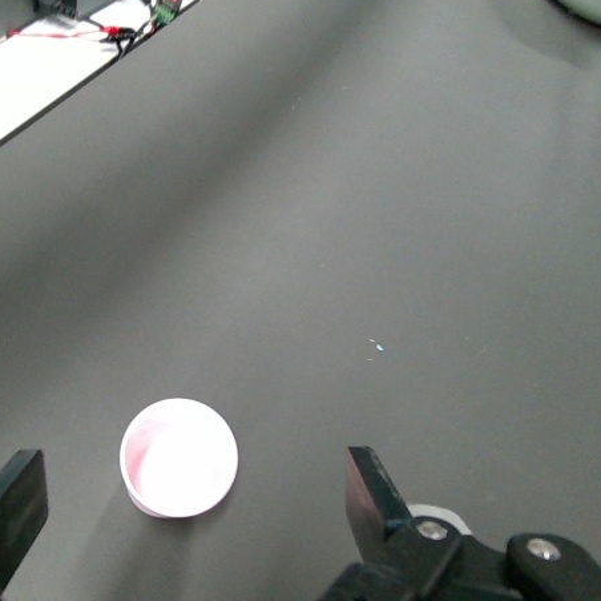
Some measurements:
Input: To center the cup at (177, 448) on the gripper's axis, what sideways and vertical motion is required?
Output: left 30 mm; down 80 mm
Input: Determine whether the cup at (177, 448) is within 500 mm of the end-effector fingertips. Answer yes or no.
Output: yes
